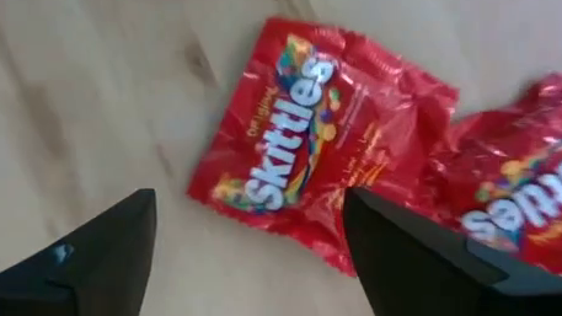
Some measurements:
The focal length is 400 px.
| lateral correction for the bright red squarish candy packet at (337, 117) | right |
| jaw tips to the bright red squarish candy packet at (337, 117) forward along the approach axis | 3.9 centimeters |
